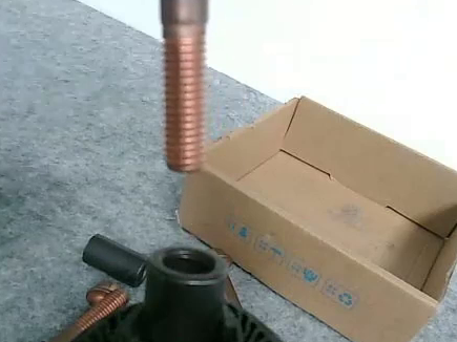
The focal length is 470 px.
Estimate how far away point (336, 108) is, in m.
0.46
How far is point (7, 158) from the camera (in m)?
0.32
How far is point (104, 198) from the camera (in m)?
0.31
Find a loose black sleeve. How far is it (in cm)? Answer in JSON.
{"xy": [113, 258], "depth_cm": 25.4}
